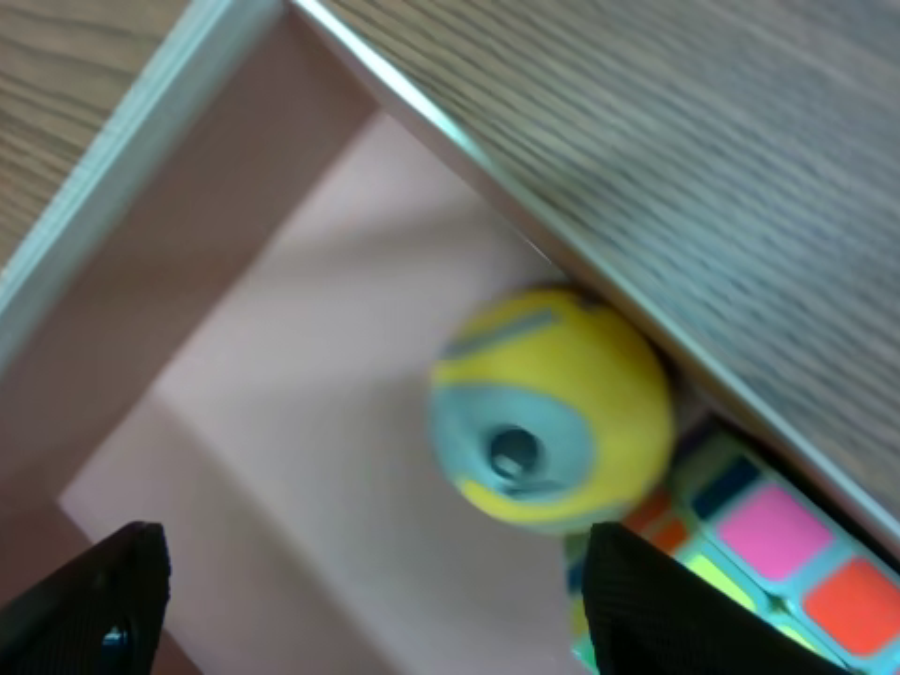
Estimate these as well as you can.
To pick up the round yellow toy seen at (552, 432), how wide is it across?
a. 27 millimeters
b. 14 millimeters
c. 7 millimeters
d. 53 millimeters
d
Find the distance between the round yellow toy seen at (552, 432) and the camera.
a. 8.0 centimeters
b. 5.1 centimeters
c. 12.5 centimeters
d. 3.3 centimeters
c
